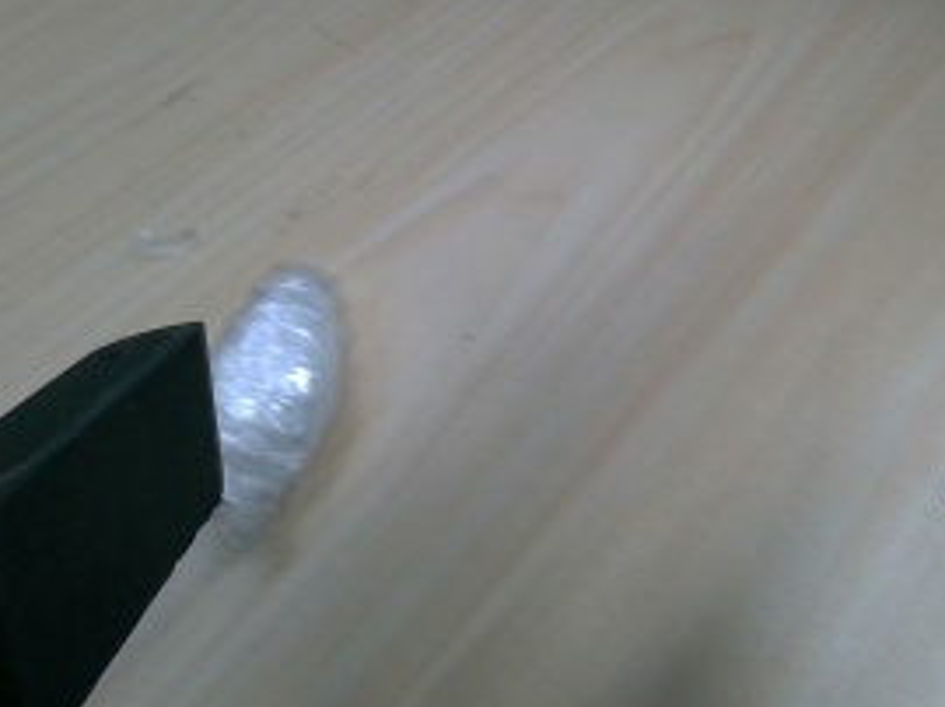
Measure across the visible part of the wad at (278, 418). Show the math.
Real span ≈ 4.9 cm
Opposite edges: (278, 271), (278, 509)
Span in pixels = 509 - 271 = 238 px
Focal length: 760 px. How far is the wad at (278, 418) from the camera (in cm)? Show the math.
Depth = focal length * real span / span in pixels = 760 * 4.9 / 238 = 15.6 cm
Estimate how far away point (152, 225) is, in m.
0.191
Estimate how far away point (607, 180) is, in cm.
19.4
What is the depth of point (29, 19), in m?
0.235
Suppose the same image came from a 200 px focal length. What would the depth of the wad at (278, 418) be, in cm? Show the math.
Depth = focal length * real span / span in pixels = 200 * 4.9 / 238 = 4.1 cm
